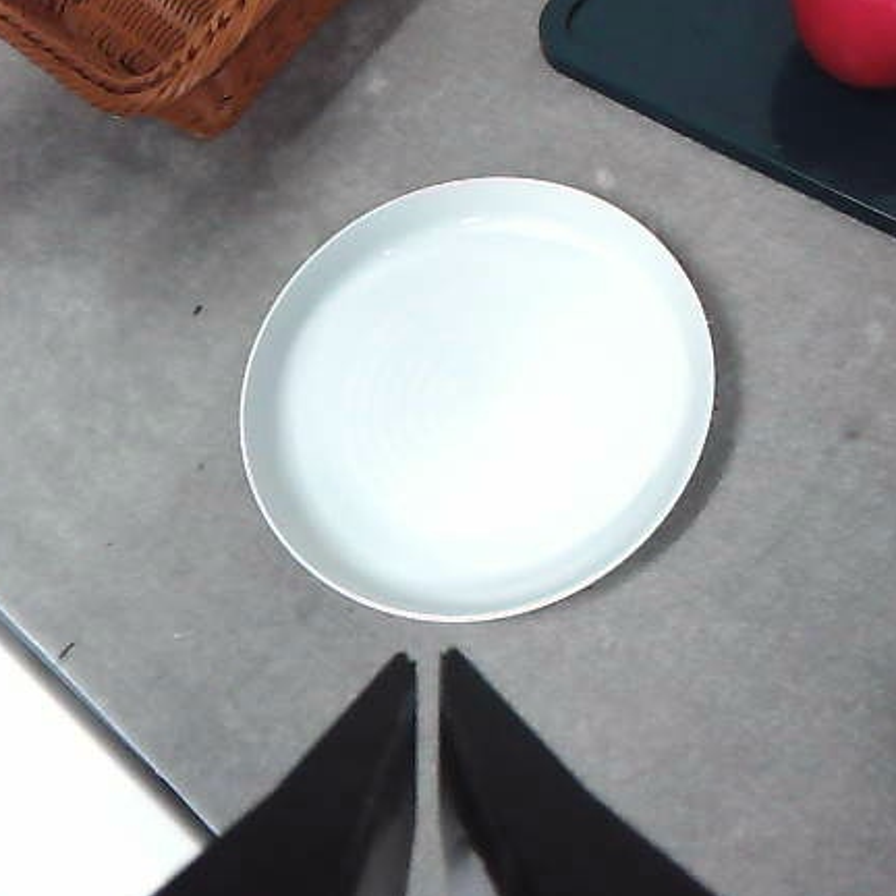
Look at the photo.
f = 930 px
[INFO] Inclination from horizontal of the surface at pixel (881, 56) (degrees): 85 degrees
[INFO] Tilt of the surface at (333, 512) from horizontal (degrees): 13 degrees
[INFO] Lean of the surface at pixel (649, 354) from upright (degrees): 81 degrees
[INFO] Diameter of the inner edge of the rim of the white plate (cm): 17.6 centimeters
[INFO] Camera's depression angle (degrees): 66 degrees
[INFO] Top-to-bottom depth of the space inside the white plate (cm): 1.3 centimeters
